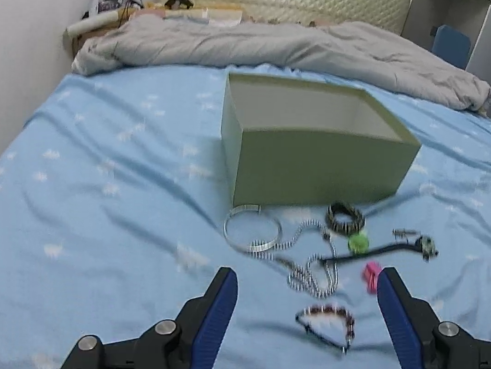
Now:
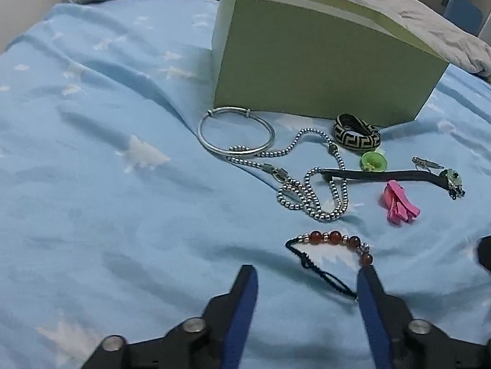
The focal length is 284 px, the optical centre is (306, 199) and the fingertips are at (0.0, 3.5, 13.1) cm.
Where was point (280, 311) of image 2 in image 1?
[292, 359]
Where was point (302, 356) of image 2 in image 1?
out of view
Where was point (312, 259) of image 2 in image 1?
[313, 328]
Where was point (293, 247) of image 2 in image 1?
[300, 320]
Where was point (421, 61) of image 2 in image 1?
[397, 150]
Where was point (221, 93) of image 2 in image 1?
[238, 194]
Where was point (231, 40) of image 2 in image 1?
[243, 157]
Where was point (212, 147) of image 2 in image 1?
[236, 245]
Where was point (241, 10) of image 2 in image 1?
[248, 138]
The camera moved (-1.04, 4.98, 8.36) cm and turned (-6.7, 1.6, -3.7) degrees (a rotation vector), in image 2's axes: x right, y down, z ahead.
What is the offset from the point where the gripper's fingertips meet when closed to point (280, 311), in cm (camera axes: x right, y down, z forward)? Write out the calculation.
Match in image 1: (292, 359)
Lens distortion: too large to triangulate
Depth ≈ 13.9 cm
Right of the camera ≈ -1.3 cm
Down from the camera ≈ 5.8 cm
Offset = (right, down, depth) - fingertips = (-1.3, 5.8, 13.9) - (0.0, 3.5, 13.1) = (-1.3, 2.3, 0.8) cm
Between the fingers? no
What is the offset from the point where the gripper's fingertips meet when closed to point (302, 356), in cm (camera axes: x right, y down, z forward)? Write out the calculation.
Match in image 1: out of view, so can't triangulate
Depth ≈ 12.9 cm
Right of the camera ≈ -0.2 cm
Down from the camera ≈ 8.0 cm
Offset = (right, down, depth) - fingertips = (-0.2, 8.0, 12.9) - (0.0, 3.5, 13.1) = (-0.2, 4.5, -0.2) cm
Between the fingers? no
